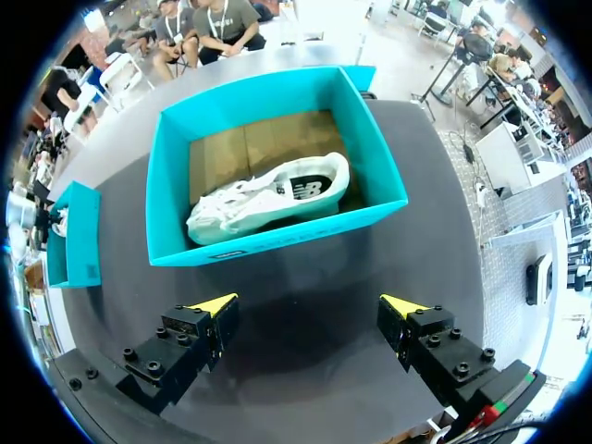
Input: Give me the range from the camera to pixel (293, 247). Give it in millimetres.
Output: approximately 359 mm
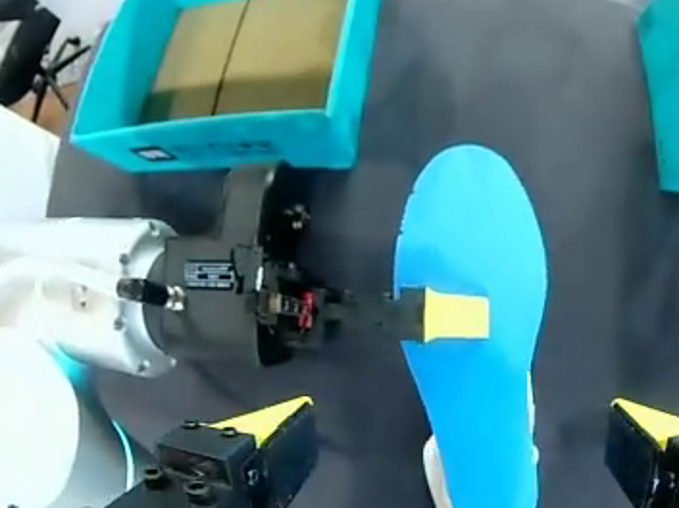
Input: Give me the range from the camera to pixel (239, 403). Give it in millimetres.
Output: approximately 496 mm
